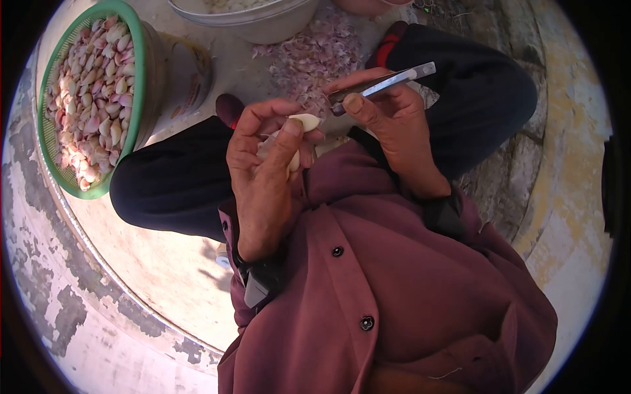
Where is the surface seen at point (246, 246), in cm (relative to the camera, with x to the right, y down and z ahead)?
(-6.7, 6.2, 19.7)

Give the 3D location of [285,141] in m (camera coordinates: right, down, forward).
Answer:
(-0.020, -0.038, 0.162)

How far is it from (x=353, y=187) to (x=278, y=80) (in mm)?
445

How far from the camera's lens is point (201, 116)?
573mm

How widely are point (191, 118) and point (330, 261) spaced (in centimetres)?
64.9

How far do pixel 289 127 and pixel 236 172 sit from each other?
0.198 feet

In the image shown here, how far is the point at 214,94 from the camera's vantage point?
0.546 meters

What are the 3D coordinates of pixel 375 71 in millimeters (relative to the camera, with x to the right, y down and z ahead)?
(62, -109, 160)

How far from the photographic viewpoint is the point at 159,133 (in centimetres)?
57.3

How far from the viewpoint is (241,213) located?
180mm

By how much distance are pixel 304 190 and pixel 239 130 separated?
161 millimetres

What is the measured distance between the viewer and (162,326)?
1384 mm

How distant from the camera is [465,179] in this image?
1.131 meters

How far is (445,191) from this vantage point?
19.8 cm

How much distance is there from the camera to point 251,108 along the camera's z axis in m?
0.166

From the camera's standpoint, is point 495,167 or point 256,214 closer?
point 256,214

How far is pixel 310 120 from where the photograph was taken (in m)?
0.169

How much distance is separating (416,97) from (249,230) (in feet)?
0.678

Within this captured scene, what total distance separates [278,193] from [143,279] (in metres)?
1.704
